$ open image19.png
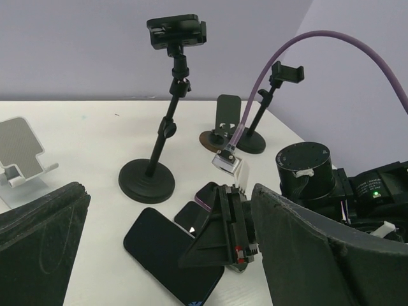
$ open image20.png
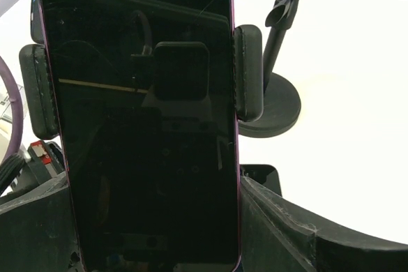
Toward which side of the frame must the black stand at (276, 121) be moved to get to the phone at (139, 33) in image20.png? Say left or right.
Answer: left
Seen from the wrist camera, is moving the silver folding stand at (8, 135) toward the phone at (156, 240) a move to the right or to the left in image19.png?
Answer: right
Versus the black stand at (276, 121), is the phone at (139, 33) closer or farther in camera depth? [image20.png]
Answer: closer
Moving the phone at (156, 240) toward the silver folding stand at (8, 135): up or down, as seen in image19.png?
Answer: up
